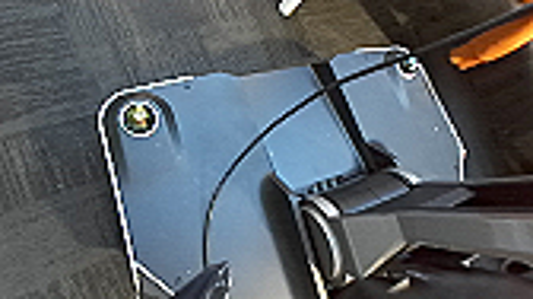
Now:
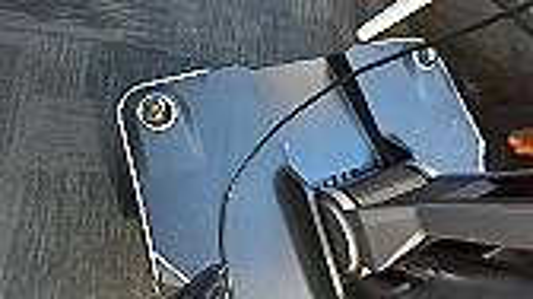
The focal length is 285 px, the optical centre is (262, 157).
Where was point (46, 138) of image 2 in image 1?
[18, 253]
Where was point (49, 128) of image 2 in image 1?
[17, 243]
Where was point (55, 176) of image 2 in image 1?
[47, 285]
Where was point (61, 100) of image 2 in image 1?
[15, 209]
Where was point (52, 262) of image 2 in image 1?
out of view
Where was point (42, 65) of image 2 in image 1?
out of view
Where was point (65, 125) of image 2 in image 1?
[31, 232]
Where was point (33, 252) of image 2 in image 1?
out of view
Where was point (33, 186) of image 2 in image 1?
out of view
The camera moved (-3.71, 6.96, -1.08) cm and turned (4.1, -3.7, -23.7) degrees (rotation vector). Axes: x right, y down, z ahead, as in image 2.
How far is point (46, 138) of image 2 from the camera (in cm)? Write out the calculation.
Match in image 1: (18, 253)
Lens distortion: small
With the camera's turn undone = (18, 253) rotated by (-4.1, 3.7, 23.7) degrees = (24, 170)
Disparity in y = 170 − 138 = 32 px
Pixels from centre = 170 − 157 = 13 px
Depth = (focal length × move down − pixels from centre × move ahead) ÷ disparity = (285 × 6.96 − 13 × (-1.08)) ÷ 32 = (1983.6 − (-14.04)) ÷ 32 = 1997.64 ÷ 32 = 62.4 cm
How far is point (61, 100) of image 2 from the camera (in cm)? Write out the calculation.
Match in image 1: (15, 209)
Lens distortion: small
With the camera's turn undone = (15, 209) rotated by (-4.1, 3.7, 23.7) degrees = (41, 131)
Disparity in y = 131 − 100 = 31 px
Pixels from centre = 131 − 157 = -26 px
Depth = (focal length × move down − pixels from centre × move ahead) ÷ disparity = (285 × 6.96 − (-26) × (-1.08)) ÷ 31 = (1983.6 − 28.08) ÷ 31 = 1955.52 ÷ 31 = 63.1 cm
